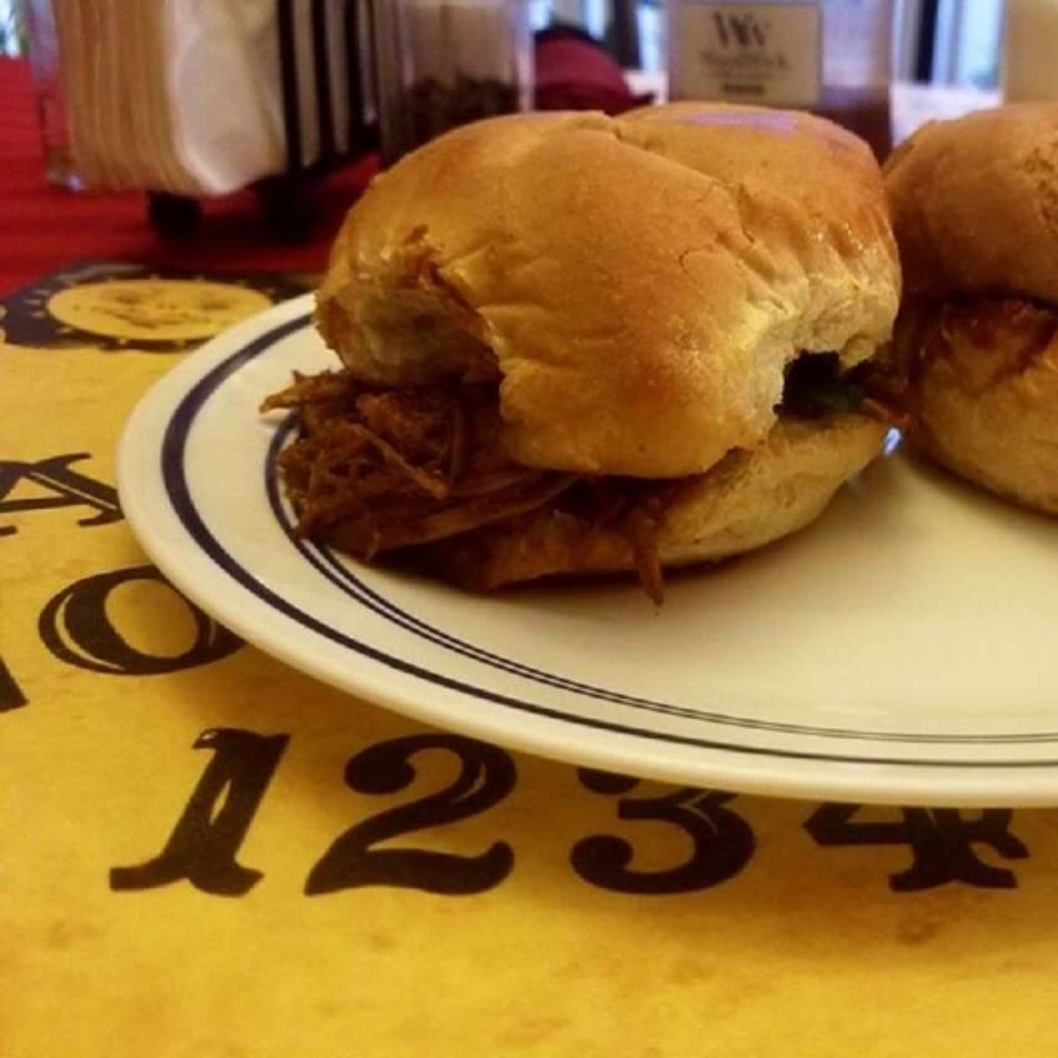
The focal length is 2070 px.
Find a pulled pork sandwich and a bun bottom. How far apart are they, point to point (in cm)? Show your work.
Pulled pork sandwich: at (595, 344), depth ≈ 31.5 cm
Bun bottom: at (681, 510), depth ≈ 32.6 cm
Difference across the image ≈ 2.9 cm
Depth difference = 32.6 − 31.5 = 1.1 cm
Distance = √(difference across the image² + depth difference²) = √(2.9² + 1.1²) = 3.1 cm
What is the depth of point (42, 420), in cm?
41.5
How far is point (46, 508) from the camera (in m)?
0.37
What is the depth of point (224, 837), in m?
0.28
